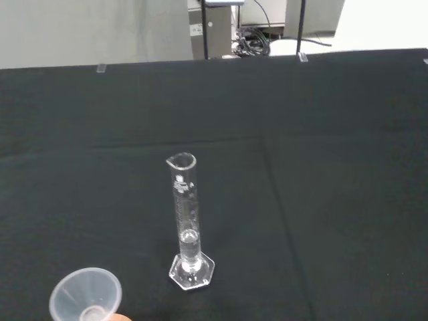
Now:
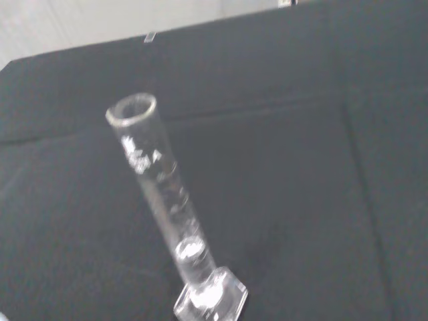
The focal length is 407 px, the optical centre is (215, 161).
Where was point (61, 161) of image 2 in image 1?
[49, 175]
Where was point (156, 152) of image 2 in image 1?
[191, 183]
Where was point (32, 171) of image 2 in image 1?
[24, 182]
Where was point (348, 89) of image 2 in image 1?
[264, 131]
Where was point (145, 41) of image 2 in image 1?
[97, 71]
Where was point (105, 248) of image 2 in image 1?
[108, 240]
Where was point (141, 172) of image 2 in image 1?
[182, 192]
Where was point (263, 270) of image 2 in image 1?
[222, 250]
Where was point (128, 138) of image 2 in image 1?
[179, 176]
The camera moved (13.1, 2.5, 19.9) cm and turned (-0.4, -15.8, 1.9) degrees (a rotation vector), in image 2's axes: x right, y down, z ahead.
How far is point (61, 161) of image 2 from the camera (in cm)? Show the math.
In image 1: (49, 175)
Lens distortion: small
With the camera's turn undone = (49, 175) rotated by (0.4, 15.8, -1.9) degrees = (170, 175)
Shift in x = 170 - 61 = 109 px
Pixels from centre = 170 - 215 = -45 px
Depth = (focal length × move right - pixels from centre × move ahead) / shift = (407 × 13.1 - (-45) × 19.9) / 109 = (5331.7 - (-895.5)) / 109 = 6227.2 / 109 = 57.1 cm
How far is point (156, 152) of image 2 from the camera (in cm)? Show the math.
In image 1: (191, 183)
Lens distortion: small
With the camera's turn undone = (191, 183) rotated by (0.4, 15.8, -1.9) degrees = (305, 179)
Shift in x = 305 - 156 = 149 px
Pixels from centre = 305 - 215 = 90 px
Depth = (focal length × move right - pixels from centre × move ahead) / shift = (407 × 13.1 - 90 × 19.9) / 149 = (5331.7 - 1791) / 149 = 3540.7 / 149 = 23.8 cm
